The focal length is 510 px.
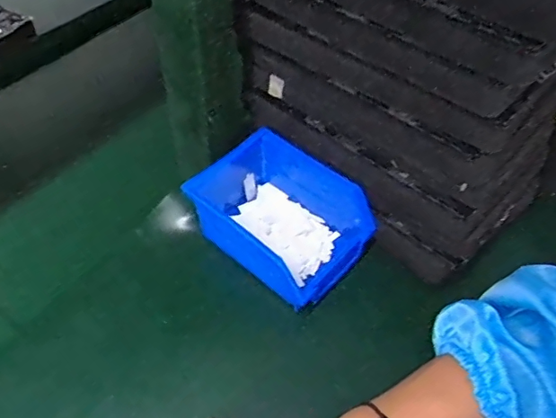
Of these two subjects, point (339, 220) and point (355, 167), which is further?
point (339, 220)

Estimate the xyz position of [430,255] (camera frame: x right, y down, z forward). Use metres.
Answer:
(0.132, 0.040, 0.443)

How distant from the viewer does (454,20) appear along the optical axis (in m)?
0.303

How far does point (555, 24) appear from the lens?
0.319 meters

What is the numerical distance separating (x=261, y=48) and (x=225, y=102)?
8.4cm

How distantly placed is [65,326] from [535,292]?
1.234 ft

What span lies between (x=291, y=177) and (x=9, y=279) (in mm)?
276

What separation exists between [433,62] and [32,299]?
0.380 metres

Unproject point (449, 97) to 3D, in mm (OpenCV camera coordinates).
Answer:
(112, -72, 334)

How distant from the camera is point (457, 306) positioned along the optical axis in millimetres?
395

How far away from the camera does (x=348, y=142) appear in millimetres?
427

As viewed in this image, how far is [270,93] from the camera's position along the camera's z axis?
467mm

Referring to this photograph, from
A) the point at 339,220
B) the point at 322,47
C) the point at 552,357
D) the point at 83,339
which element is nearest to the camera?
the point at 552,357

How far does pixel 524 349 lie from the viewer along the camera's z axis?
13.79 inches

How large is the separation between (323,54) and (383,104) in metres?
0.060

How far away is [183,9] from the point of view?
0.473 meters

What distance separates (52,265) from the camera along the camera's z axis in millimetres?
477

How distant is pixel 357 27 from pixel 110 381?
0.331 m

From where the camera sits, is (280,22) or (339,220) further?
(339,220)

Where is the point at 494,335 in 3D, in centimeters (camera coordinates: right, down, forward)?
(15.4, 9.0, 36.2)

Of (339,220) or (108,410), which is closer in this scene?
(108,410)

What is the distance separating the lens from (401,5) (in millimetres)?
321

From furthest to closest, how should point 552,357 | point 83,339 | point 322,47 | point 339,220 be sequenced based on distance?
point 339,220, point 83,339, point 322,47, point 552,357
